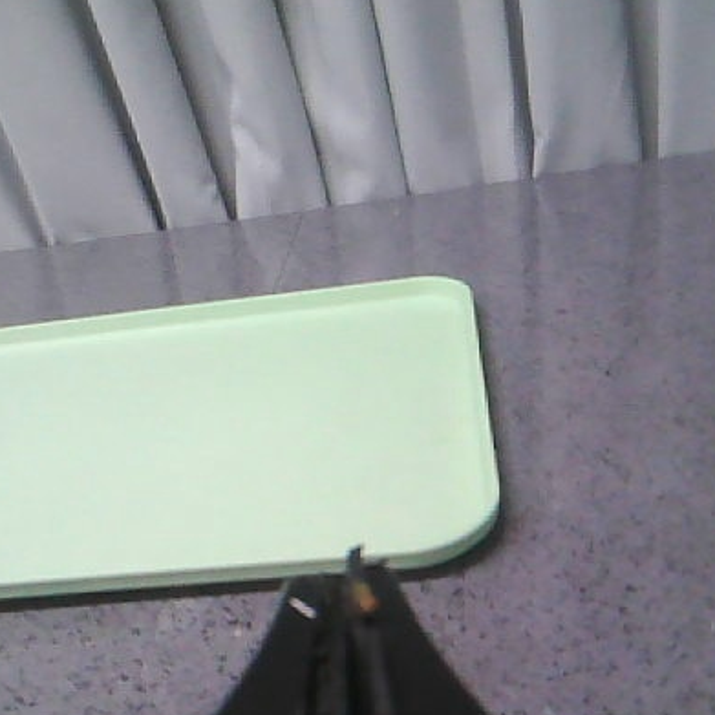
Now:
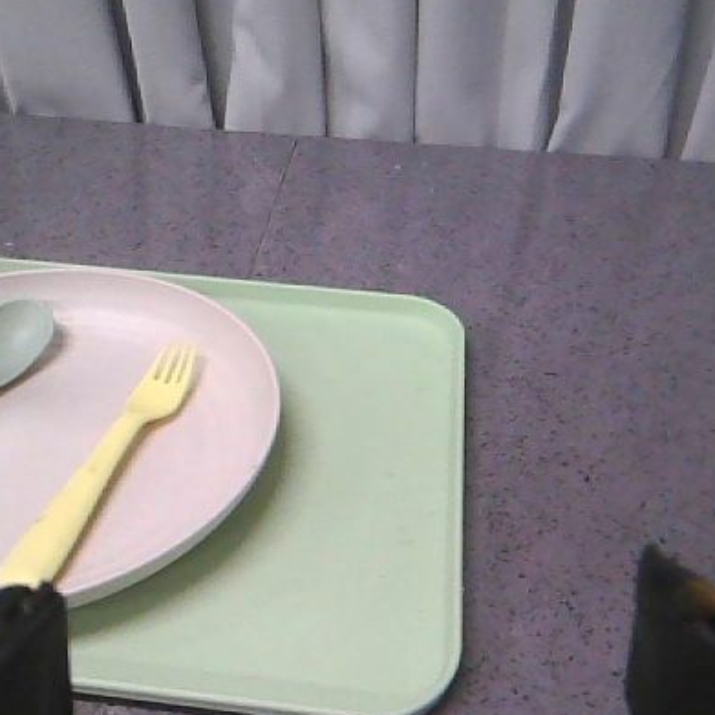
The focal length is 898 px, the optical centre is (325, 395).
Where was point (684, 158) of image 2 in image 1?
[662, 155]
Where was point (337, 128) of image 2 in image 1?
[338, 197]
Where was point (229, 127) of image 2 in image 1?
[241, 216]
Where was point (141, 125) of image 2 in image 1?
[164, 231]
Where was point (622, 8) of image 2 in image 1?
[567, 32]
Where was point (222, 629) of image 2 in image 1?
[273, 529]
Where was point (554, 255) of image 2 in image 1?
[551, 236]
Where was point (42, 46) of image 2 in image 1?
[70, 179]
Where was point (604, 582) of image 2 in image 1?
[637, 438]
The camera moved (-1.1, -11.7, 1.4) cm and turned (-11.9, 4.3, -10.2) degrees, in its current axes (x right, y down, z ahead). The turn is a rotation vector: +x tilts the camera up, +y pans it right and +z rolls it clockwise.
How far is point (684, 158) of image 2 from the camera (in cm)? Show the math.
Same point in image 1: (662, 155)
Lens distortion: small
Without the rotation = (662, 155) rotated by (11.9, -4.3, 10.2) degrees = (664, 14)
Shift in y = 14 - 158 = -144 px
Pixels from centre = 14 - 395 = -381 px
Depth = (focal length * move down - pixels from centre * move ahead) / shift = (898 * (-11.7) - (-381) * 1.4) / (-144) = (-10506.6 - (-533.4)) / (-144) = -9973.2 / (-144) = 69.3 cm
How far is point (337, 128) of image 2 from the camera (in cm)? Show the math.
Same point in image 1: (338, 197)
Lens distortion: small
Without the rotation = (338, 197) rotated by (11.9, -4.3, 10.2) degrees = (324, -10)
Shift in y = -10 - 128 = -138 px
Pixels from centre = -10 - 395 = -405 px
Depth = (focal length * move down - pixels from centre * move ahead) / shift = (898 * (-11.7) - (-405) * 1.4) / (-138) = (-10506.6 - (-567)) / (-138) = -9939.6 / (-138) = 72.0 cm
